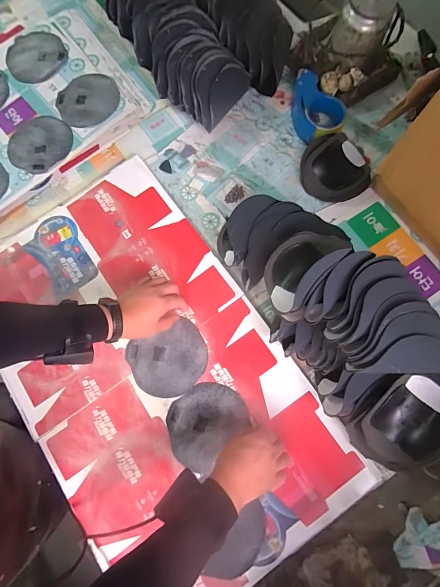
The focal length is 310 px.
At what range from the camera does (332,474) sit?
0.55 meters

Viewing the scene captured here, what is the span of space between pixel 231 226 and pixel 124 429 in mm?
415

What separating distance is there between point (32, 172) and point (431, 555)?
3.416ft

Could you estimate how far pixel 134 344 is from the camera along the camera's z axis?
0.61m

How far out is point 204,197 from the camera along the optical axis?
2.244ft

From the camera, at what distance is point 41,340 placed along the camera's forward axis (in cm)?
41.3

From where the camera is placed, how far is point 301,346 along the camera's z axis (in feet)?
1.79

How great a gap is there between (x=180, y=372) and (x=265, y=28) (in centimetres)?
73.5

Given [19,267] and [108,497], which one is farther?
[19,267]

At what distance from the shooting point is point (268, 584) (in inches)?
20.20

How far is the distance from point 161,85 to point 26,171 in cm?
36.1

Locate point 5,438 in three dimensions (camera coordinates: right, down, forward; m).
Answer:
(-0.357, 0.242, 0.525)

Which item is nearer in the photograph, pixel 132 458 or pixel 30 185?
pixel 132 458

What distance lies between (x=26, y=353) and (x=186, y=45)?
26.97 inches

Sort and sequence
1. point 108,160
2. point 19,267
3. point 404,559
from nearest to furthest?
point 404,559, point 19,267, point 108,160

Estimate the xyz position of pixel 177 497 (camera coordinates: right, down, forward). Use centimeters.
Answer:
(-5.9, 28.0, 43.2)

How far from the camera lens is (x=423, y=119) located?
0.48 meters

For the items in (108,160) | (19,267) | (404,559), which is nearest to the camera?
(404,559)

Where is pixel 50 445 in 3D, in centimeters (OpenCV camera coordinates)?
(-30.9, 27.6, 57.2)

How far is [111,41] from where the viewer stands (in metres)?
0.81

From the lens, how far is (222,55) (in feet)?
2.19

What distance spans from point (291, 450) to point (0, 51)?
1.17 m

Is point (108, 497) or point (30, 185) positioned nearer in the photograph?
point (108, 497)
